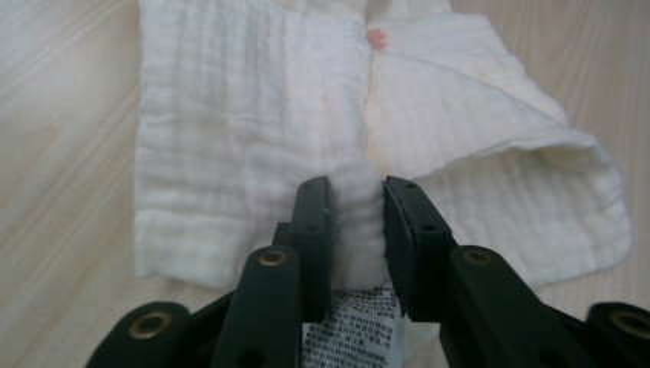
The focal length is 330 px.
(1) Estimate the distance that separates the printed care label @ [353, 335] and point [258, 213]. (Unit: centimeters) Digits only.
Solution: 3.9
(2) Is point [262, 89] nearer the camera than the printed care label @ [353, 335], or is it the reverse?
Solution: printed care label @ [353, 335]
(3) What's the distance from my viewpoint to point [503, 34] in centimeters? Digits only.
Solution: 16.5
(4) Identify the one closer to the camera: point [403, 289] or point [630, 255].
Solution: point [403, 289]
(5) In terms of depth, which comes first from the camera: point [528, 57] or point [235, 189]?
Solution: point [235, 189]
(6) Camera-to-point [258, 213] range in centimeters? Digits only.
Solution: 9.1
